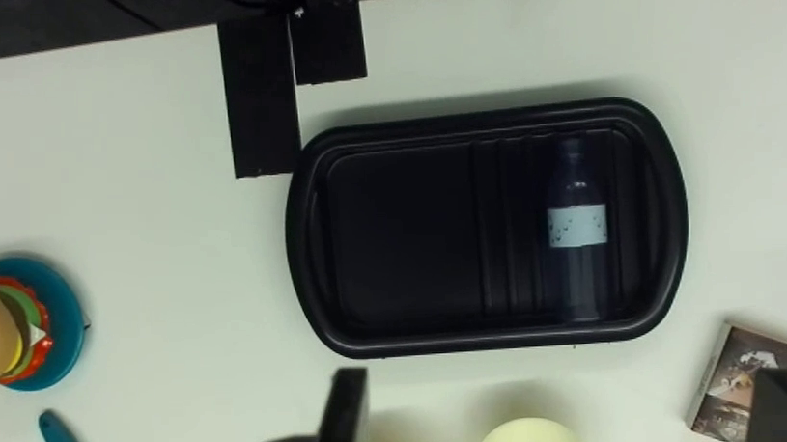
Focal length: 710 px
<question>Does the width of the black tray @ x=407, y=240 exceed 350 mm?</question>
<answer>no</answer>
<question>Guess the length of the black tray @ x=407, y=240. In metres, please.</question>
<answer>~0.260 m</answer>
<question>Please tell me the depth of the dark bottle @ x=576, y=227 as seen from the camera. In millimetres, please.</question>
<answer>~441 mm</answer>
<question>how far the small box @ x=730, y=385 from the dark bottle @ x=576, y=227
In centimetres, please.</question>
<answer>~14.8 cm</answer>
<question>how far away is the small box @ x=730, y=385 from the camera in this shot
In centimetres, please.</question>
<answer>~46.4 cm</answer>
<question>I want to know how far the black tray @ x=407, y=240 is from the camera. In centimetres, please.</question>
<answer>~49.3 cm</answer>
